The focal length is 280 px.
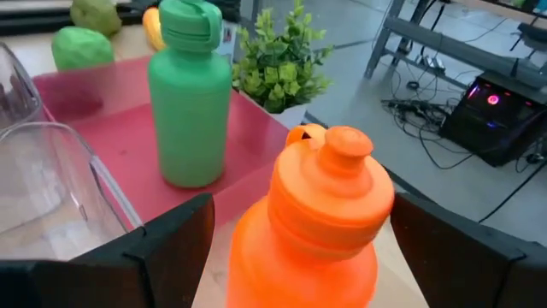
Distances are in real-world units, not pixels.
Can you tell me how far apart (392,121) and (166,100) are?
2148 mm

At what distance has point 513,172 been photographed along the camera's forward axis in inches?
73.23

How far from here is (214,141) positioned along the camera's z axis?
27.6 centimetres

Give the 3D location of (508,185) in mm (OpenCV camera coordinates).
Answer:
(1495, 186, 1757)

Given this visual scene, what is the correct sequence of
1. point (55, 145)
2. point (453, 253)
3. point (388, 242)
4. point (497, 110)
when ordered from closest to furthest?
point (453, 253), point (55, 145), point (388, 242), point (497, 110)

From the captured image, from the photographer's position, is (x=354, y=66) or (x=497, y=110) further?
(x=354, y=66)

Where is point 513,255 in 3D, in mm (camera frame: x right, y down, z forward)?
(52, 21, 60)

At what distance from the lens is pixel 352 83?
2.477 meters

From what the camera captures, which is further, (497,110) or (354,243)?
(497,110)

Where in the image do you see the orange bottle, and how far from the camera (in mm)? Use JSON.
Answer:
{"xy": [316, 222], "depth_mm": 85}

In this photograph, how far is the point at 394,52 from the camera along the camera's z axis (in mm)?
2595

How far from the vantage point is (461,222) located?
0.077 metres

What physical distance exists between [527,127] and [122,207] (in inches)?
89.64

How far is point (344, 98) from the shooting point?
225.2 cm

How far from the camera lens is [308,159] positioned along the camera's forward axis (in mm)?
96

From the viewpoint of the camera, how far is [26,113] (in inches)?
12.64

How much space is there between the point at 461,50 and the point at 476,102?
1.409 ft

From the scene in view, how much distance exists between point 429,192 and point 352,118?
0.741 meters
